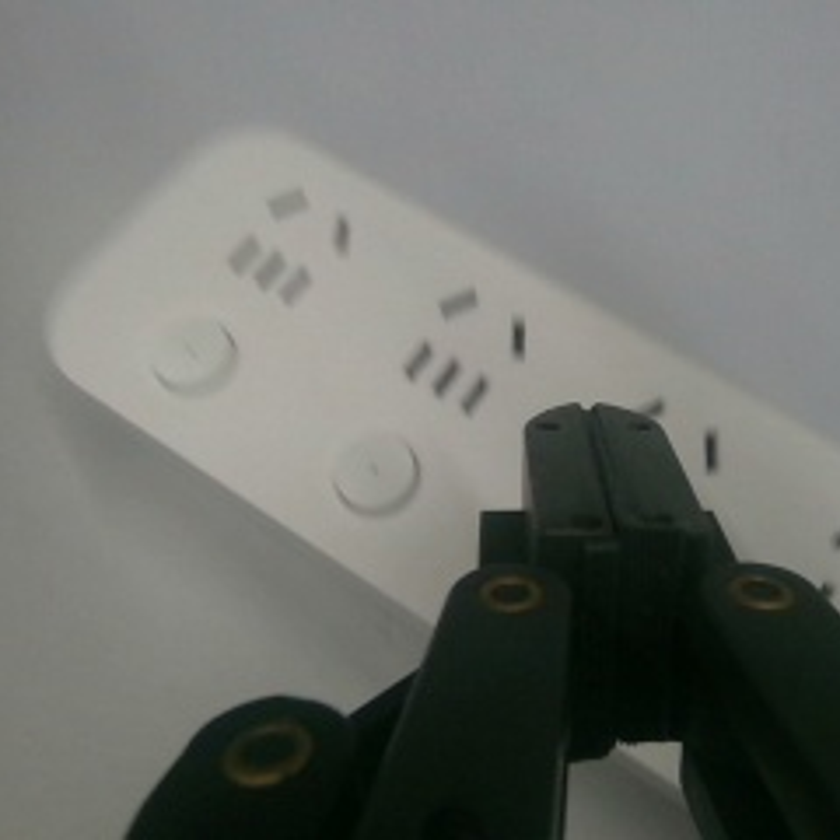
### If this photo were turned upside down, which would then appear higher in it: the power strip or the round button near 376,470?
the round button

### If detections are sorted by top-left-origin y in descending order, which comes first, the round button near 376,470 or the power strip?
the round button

